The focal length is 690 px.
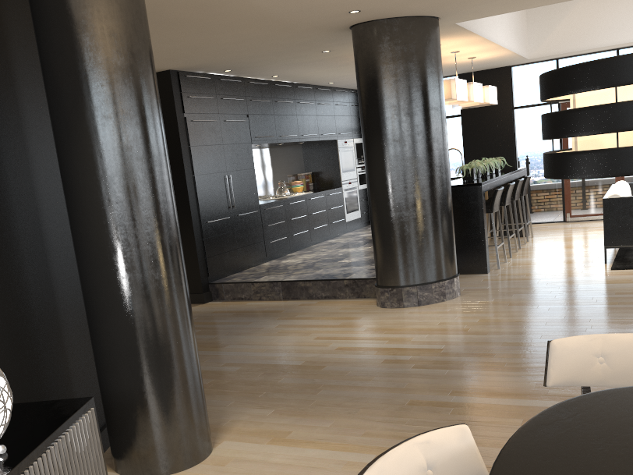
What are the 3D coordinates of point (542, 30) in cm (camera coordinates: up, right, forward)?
(326, 358, 1126)

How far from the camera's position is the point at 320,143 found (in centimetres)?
1219

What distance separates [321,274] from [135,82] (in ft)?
16.2

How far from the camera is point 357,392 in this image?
14.8 feet

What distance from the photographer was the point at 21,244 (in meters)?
3.36

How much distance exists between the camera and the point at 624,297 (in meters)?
6.24

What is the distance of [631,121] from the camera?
1.53 m

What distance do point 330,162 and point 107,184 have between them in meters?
8.94

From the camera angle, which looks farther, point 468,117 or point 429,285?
point 468,117

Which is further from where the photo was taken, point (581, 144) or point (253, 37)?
point (253, 37)

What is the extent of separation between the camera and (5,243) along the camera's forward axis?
3.21m

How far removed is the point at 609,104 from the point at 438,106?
5365 millimetres

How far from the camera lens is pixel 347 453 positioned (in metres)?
3.56

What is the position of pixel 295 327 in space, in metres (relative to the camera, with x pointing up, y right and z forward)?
(-0.86, -0.20, 6.51)

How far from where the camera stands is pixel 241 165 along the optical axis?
9.21 meters

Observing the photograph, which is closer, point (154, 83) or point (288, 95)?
point (154, 83)

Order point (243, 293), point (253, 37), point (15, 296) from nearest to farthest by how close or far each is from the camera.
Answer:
1. point (15, 296)
2. point (253, 37)
3. point (243, 293)

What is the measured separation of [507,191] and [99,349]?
6.65 meters

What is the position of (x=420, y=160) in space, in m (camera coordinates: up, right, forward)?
(0.74, 1.00, 6.72)

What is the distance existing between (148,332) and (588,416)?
2.28 meters

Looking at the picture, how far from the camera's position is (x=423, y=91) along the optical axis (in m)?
6.69

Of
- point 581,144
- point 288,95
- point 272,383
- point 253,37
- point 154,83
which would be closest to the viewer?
point 581,144

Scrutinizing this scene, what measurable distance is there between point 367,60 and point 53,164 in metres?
3.62
